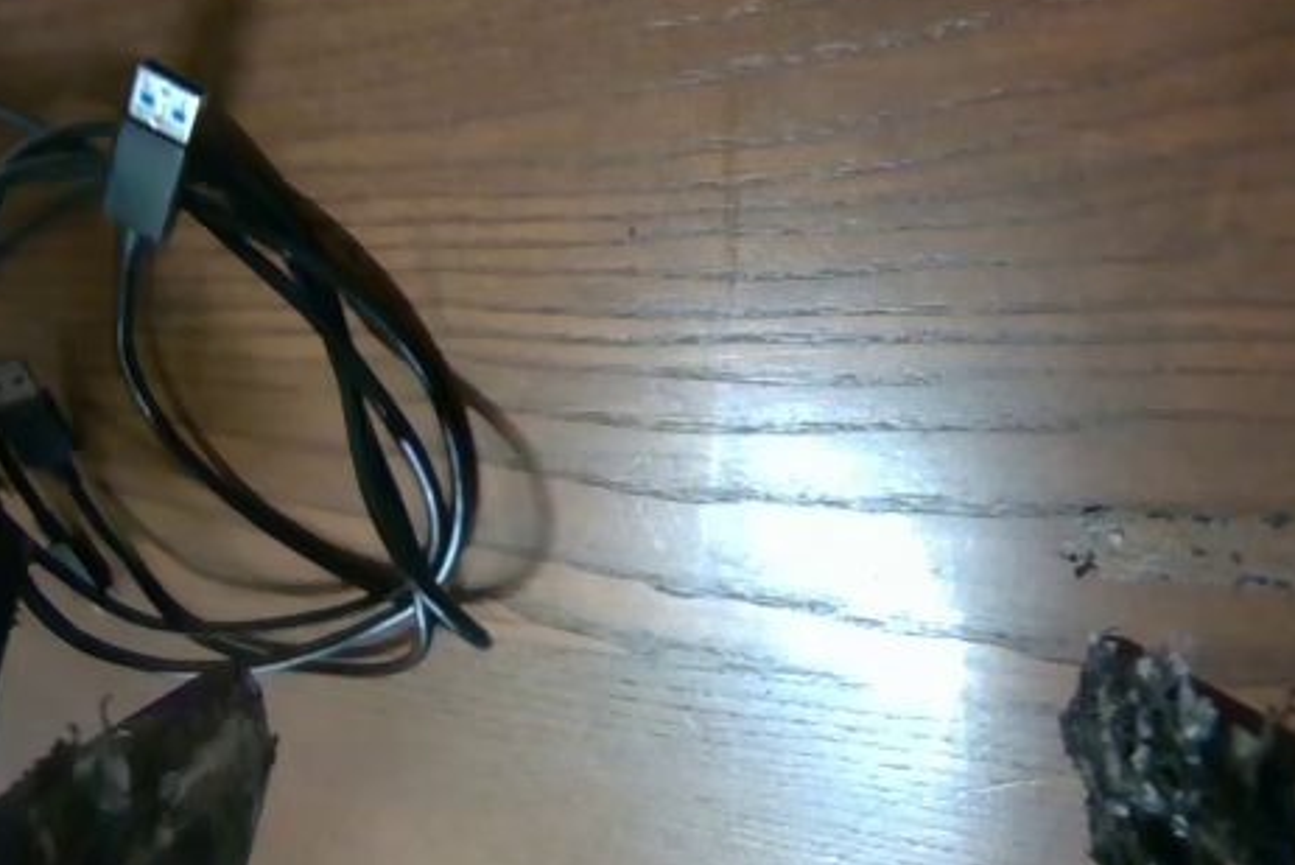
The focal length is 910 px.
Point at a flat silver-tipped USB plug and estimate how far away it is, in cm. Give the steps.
Position in the image: (163, 124)
Endpoints: (114, 143), (185, 161)
Span in pixels = √((185 − 114)² + (161 − 143)²) = 73 px
True span ≈ 1.5 cm
Depth = focal length × true span / span in pixels = 910 × 1.5 / 73 = 18.7 cm
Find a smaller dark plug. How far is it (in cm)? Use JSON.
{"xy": [15, 404], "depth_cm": 26.6}
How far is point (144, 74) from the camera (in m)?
0.18
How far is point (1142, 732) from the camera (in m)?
0.08
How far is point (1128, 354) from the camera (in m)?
0.15
